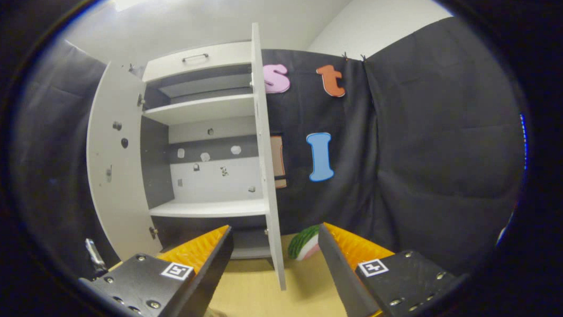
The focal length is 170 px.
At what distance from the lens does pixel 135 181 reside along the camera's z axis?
420 mm

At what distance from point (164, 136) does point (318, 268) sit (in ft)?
3.333

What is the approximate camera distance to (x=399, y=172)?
0.872 m

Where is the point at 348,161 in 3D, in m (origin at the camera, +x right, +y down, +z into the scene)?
(0.414, 0.023, 0.989)

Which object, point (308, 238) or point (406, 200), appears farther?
point (406, 200)

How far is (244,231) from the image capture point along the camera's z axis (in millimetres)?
876

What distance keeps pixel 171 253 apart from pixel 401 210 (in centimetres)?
114.6

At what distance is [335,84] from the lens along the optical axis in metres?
0.985

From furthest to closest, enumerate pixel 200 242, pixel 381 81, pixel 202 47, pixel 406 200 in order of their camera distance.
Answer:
pixel 381 81 → pixel 406 200 → pixel 202 47 → pixel 200 242

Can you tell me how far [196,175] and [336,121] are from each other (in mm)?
876

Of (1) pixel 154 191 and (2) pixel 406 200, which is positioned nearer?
(1) pixel 154 191

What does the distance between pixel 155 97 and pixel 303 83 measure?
83.0 cm

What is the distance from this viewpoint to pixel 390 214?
90.2 centimetres

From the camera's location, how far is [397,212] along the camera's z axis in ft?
2.772

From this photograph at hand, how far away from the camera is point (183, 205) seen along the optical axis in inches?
25.66

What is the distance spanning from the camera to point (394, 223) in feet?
2.801

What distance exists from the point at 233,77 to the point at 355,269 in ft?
2.594

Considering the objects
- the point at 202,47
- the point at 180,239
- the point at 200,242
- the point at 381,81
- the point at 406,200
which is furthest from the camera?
the point at 381,81

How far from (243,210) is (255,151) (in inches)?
13.11

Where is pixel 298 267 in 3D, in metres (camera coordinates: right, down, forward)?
(0.084, 0.567, 0.626)

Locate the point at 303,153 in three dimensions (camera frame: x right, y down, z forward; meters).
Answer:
(0.126, -0.033, 0.942)

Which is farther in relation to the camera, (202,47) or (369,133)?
(369,133)

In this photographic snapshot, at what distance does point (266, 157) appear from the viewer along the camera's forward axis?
11.97 inches
